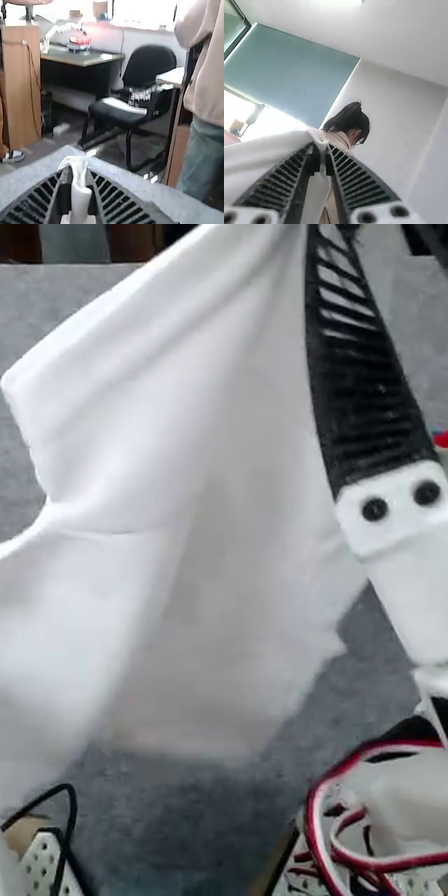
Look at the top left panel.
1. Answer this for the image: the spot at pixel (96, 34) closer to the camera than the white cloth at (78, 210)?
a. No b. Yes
a
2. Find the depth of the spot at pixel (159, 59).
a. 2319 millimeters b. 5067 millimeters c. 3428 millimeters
a
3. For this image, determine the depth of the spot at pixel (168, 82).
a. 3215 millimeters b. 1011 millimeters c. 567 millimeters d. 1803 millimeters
d
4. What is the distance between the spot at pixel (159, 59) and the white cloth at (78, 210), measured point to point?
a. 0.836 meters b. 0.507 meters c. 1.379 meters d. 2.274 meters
d
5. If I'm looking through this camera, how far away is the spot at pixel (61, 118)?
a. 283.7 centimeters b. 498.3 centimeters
a
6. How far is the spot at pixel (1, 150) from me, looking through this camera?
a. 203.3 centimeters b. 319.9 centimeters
a
